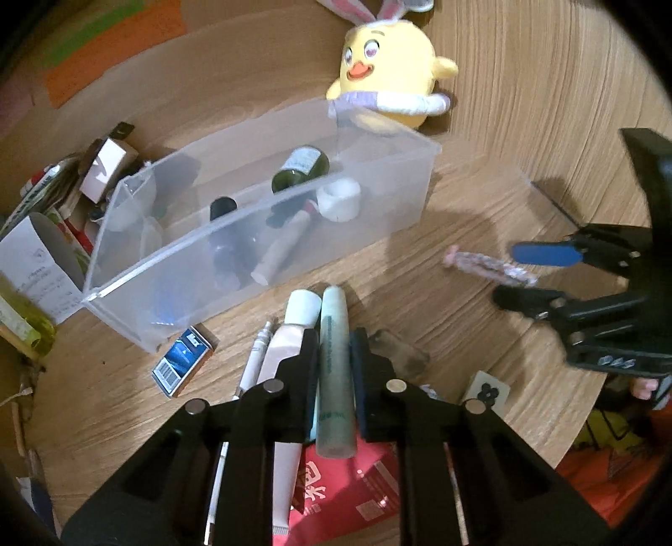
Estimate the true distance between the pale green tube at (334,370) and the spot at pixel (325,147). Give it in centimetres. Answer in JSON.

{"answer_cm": 26.6}

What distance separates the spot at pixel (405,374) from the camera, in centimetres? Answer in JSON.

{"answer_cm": 13.0}

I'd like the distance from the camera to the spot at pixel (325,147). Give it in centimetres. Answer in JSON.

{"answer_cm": 28.7}

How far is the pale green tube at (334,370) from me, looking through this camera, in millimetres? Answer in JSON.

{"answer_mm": 102}

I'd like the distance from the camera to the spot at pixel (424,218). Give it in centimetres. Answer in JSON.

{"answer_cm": 22.0}

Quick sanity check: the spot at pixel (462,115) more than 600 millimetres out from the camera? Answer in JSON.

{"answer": false}

